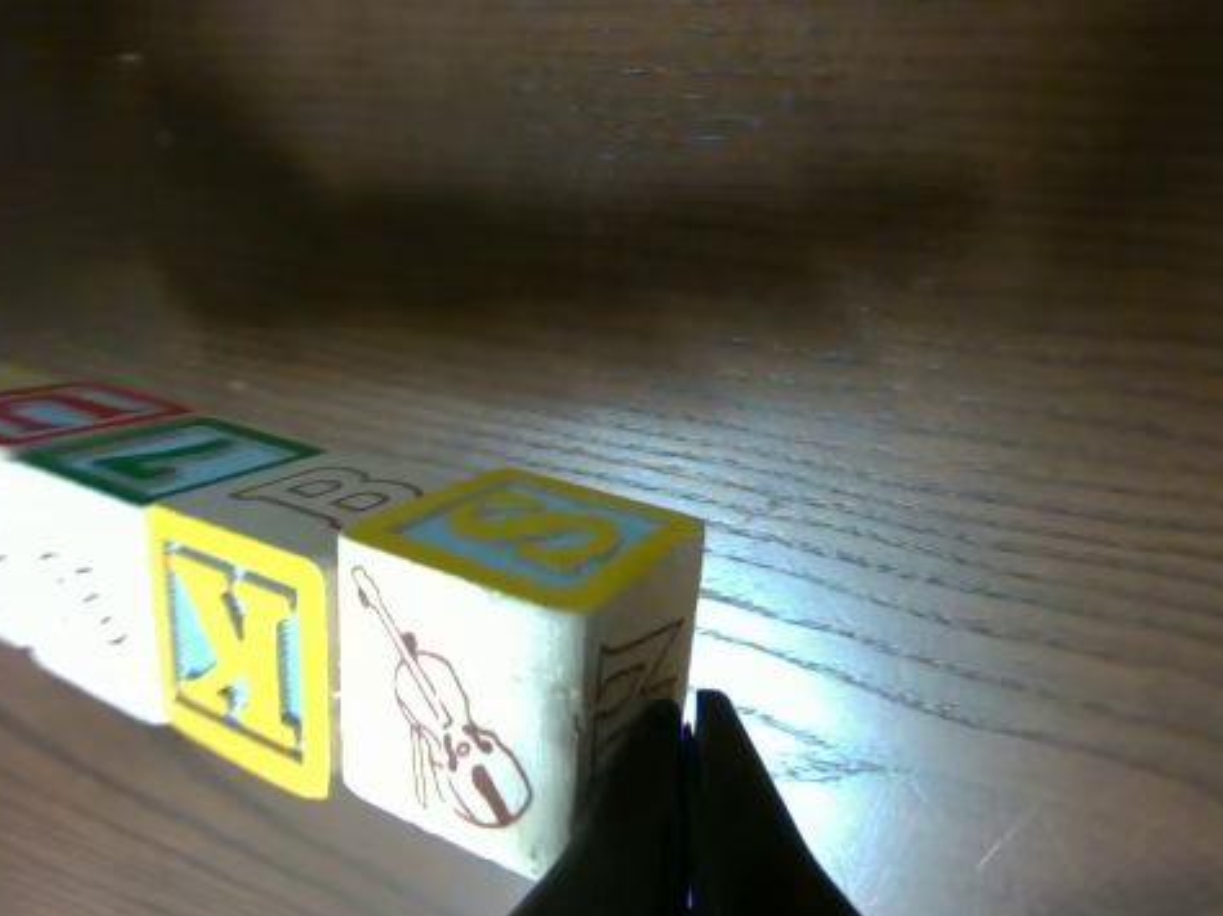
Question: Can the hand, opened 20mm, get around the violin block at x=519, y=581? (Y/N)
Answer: N

